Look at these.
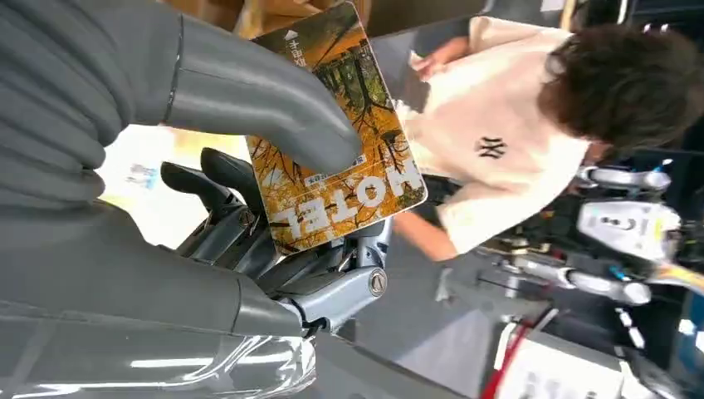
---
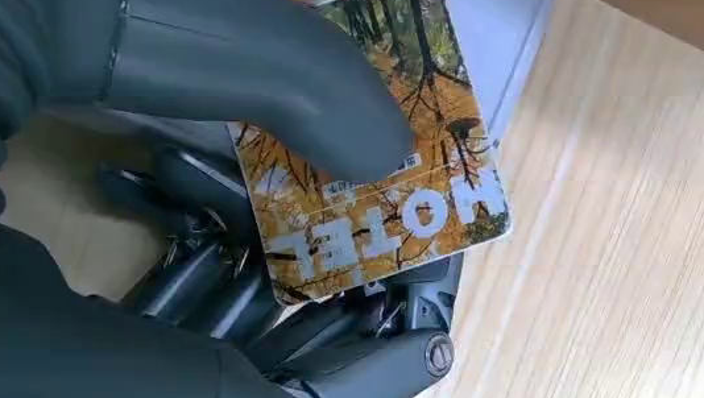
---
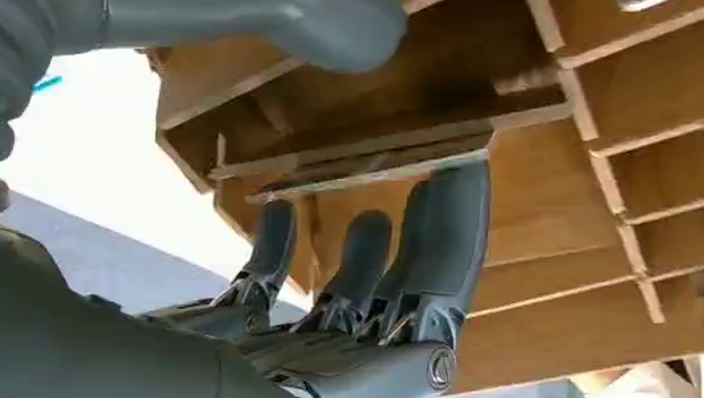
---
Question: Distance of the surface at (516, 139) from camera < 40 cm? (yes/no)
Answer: Yes.

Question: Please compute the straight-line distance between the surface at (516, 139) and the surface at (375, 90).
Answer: About 5.0 cm.

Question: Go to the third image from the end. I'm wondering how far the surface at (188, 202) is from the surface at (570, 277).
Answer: About 161.6 cm.

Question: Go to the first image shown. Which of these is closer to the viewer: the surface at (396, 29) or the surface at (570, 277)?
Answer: The surface at (396, 29).

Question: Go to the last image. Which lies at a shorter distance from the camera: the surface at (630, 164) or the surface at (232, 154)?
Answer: The surface at (630, 164).

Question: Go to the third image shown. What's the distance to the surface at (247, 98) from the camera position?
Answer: About 20.4 cm.

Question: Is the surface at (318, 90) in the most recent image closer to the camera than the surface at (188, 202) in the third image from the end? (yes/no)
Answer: Yes.

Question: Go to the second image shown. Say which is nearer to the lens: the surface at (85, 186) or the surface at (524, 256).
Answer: The surface at (85, 186).

